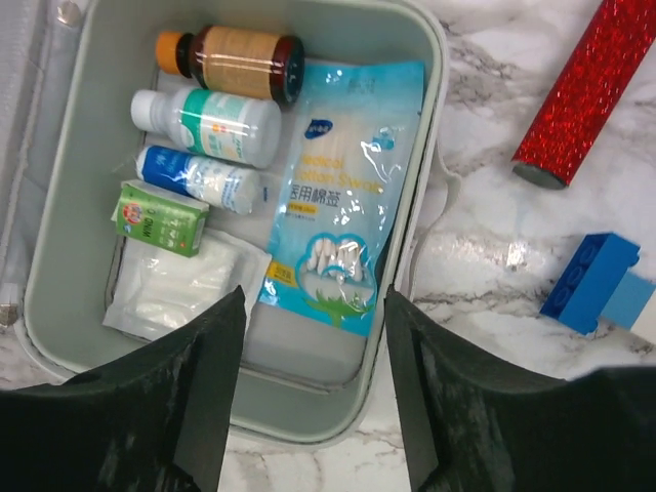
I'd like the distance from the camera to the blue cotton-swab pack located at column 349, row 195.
About 10.4 inches
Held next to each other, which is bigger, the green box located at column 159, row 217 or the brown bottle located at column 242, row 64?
The brown bottle
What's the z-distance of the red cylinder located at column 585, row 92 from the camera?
About 9.6 inches
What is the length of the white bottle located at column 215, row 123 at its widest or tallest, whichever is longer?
About 4.1 inches
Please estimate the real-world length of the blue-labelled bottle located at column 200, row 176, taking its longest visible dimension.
About 3.6 inches
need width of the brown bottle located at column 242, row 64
About 1.6 inches
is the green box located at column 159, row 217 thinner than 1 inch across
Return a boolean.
False
